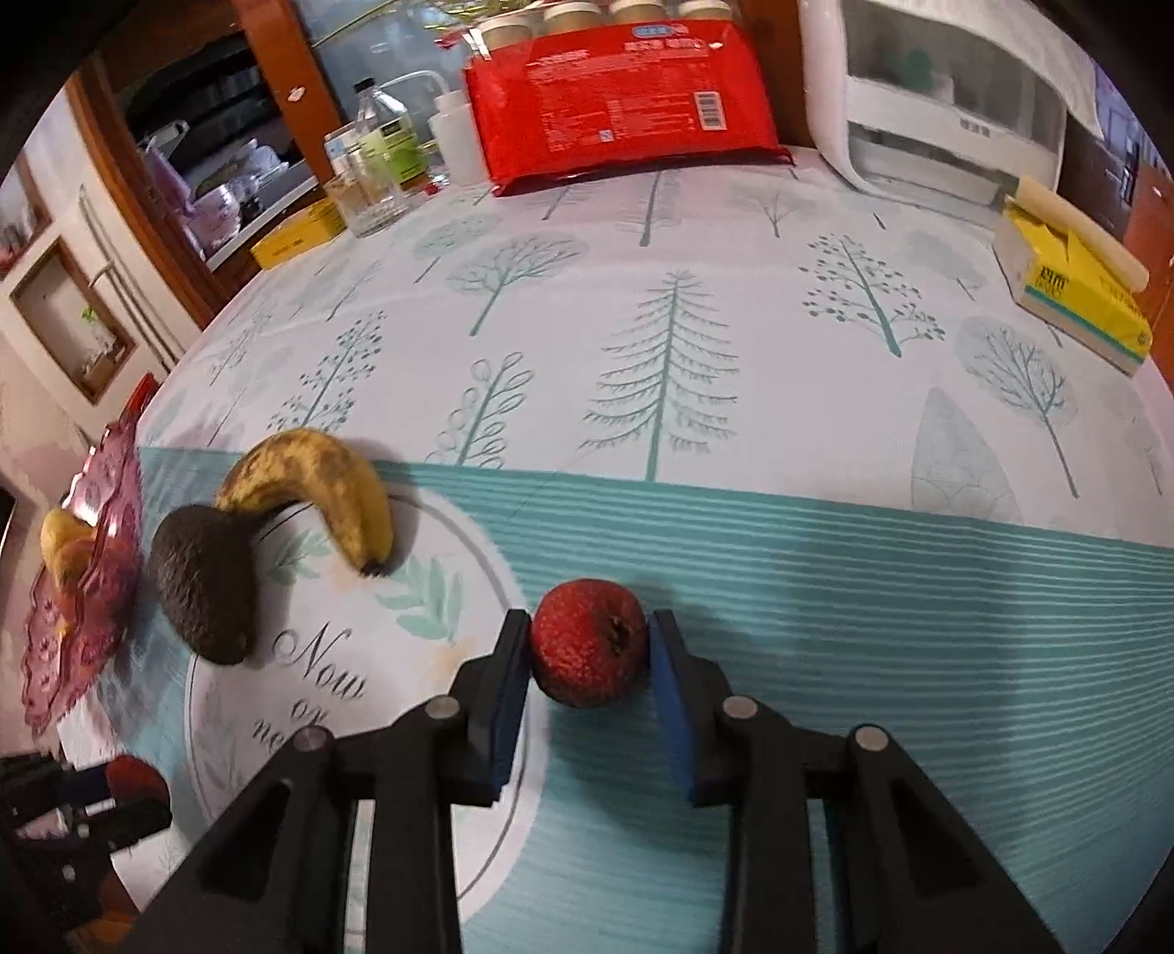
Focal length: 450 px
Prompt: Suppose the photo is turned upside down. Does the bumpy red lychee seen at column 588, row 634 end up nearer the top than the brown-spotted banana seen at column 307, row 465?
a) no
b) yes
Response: b

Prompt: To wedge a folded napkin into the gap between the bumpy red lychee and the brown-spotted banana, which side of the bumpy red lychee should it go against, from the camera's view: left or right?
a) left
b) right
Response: a

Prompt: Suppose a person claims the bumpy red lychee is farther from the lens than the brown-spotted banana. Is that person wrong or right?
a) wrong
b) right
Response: a

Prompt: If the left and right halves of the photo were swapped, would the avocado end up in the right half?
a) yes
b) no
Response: a

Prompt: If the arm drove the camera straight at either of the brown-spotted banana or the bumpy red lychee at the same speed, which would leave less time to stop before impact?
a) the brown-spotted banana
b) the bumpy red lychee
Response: b

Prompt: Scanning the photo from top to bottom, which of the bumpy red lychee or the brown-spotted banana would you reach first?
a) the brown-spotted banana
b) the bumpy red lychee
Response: a

